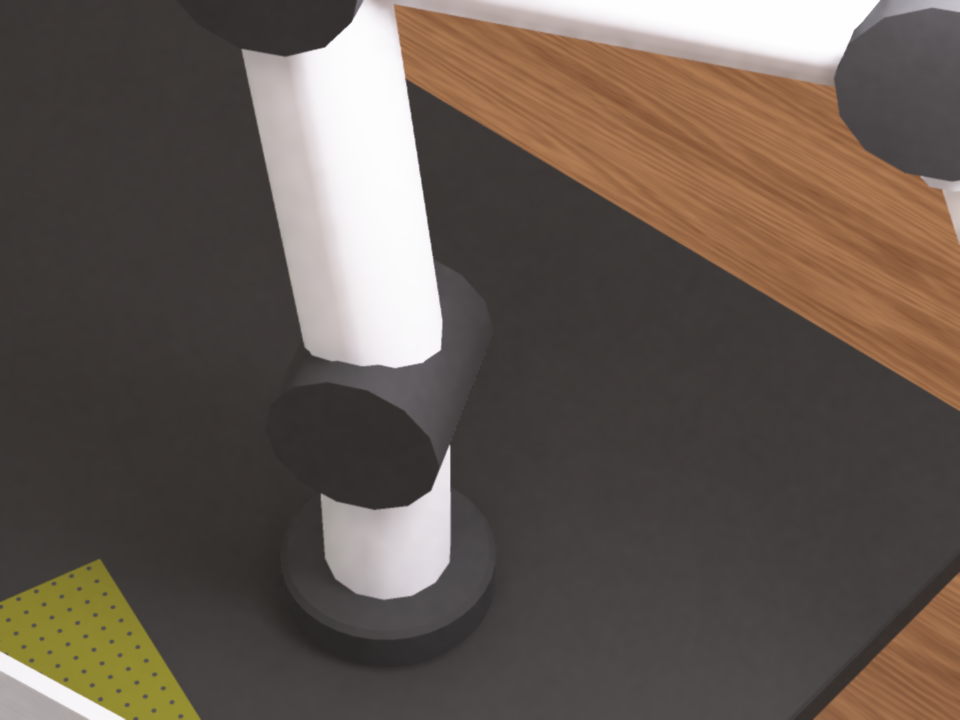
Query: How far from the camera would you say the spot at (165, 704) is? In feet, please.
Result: 4.8 feet
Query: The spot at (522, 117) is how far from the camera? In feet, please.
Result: 10.2 feet
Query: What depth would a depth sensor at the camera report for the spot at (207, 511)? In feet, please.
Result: 5.1 feet
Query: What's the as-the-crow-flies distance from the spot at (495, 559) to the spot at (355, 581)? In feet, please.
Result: 0.3 feet
